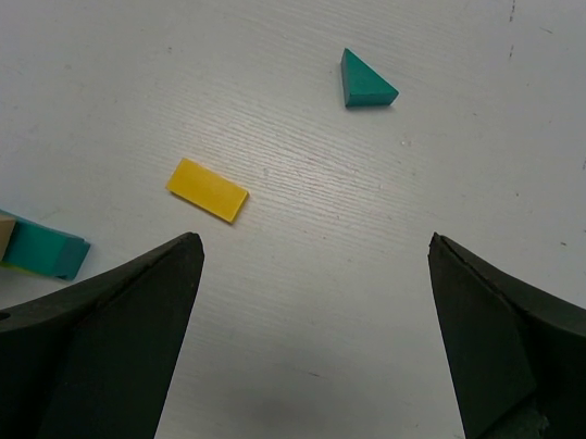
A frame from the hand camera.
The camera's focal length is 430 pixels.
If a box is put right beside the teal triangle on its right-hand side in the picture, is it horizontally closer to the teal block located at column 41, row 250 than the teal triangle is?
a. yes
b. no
b
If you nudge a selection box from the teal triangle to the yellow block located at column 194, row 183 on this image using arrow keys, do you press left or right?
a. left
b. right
a
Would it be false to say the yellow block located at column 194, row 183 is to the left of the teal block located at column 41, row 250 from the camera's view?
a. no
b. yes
b
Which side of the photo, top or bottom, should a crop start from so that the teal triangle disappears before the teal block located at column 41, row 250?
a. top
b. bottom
a
